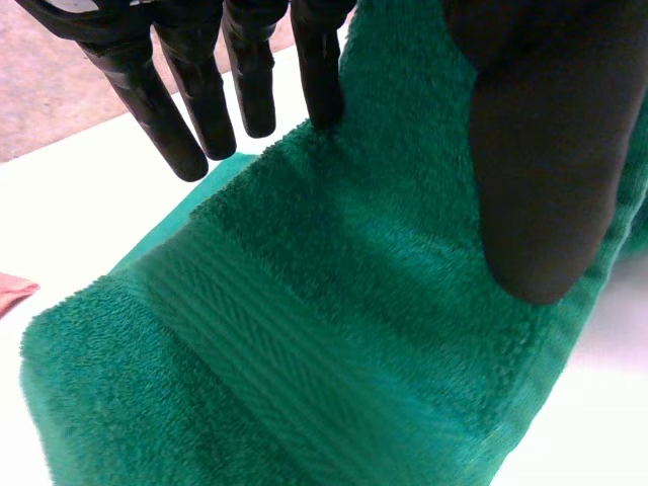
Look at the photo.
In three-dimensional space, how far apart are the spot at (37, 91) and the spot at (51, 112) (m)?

about 0.03 meters

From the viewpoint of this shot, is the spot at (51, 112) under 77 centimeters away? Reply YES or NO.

YES

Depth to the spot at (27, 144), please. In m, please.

about 0.57 meters

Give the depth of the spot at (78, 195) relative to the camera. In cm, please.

about 38 centimeters

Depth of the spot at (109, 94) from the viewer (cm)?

about 60 centimeters

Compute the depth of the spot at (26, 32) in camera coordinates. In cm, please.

about 52 centimeters

